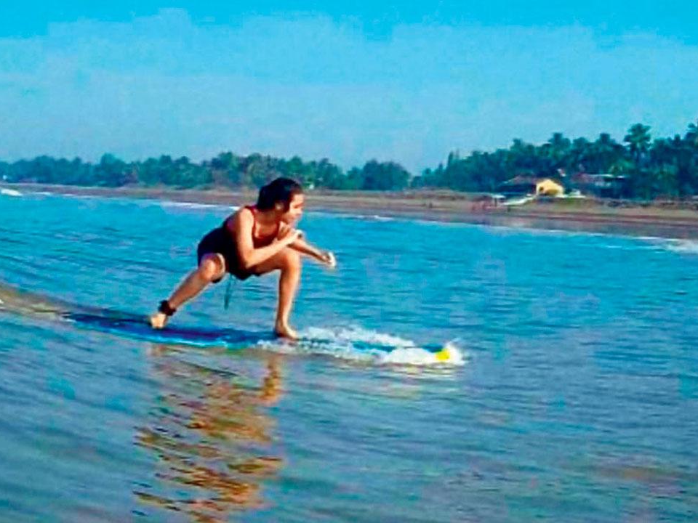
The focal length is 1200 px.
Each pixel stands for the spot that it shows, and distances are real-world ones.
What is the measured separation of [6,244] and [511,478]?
1409 centimetres

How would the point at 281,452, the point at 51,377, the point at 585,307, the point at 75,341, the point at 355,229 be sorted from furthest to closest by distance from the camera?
the point at 355,229 → the point at 585,307 → the point at 75,341 → the point at 51,377 → the point at 281,452

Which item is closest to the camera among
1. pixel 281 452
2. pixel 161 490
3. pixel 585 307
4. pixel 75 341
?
pixel 161 490

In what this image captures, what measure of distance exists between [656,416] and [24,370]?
130 inches

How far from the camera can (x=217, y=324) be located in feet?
32.7

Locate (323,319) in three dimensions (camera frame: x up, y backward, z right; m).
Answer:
(-0.52, -10.82, -0.23)

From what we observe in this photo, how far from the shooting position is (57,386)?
5374 mm

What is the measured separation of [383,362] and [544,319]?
14.5 feet

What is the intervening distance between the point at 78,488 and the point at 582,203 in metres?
74.9

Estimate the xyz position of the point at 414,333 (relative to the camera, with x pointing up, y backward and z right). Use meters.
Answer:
(-0.61, -10.02, 0.55)

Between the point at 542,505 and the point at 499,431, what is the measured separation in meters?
1.41

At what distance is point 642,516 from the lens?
14.0 feet

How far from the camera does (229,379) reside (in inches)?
257

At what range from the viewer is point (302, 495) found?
157 inches

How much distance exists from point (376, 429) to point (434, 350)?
112 inches

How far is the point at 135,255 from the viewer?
61.5 feet

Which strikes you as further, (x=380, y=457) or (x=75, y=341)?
(x=75, y=341)

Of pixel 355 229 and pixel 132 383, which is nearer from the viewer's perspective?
pixel 132 383

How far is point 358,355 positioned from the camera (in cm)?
789

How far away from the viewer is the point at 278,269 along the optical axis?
8.48 m

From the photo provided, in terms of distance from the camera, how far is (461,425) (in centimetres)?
573

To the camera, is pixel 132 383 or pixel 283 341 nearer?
pixel 132 383

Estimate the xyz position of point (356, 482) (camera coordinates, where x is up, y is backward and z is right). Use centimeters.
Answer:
(-79, -428, 3)
